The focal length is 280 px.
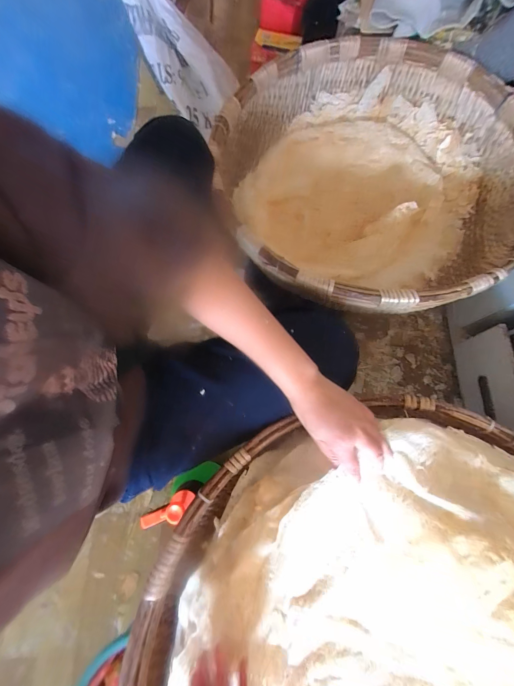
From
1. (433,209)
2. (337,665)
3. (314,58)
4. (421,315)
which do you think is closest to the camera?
(337,665)

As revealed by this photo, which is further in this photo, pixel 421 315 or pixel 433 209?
pixel 421 315

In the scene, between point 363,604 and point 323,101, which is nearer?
point 363,604

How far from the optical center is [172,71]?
939 mm

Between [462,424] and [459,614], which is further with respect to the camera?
[462,424]

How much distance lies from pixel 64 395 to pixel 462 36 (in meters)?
1.069

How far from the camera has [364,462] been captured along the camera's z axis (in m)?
0.375

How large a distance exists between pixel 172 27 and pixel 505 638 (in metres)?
1.595

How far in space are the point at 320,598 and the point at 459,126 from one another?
3.339ft

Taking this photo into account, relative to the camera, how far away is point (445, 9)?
0.636 m

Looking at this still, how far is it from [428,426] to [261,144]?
0.808 metres

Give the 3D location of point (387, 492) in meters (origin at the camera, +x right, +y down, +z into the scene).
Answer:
(0.175, 0.197, 0.367)

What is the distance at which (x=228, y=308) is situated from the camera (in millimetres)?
329

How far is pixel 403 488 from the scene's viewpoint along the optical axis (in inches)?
14.57

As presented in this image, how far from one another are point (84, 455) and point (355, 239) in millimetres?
645

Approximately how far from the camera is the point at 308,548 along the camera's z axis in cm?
35.5

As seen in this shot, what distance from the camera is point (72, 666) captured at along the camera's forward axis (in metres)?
0.666

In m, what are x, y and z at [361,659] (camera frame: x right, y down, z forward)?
(0.126, 0.374, 0.329)

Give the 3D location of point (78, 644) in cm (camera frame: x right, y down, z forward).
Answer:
(-42.4, 71.9, 68.4)

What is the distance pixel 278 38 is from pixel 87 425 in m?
1.317

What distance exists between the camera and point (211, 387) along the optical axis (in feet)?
1.398

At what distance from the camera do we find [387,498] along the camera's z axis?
1.197ft

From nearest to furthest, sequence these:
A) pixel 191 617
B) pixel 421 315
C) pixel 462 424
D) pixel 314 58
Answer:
pixel 191 617
pixel 462 424
pixel 314 58
pixel 421 315
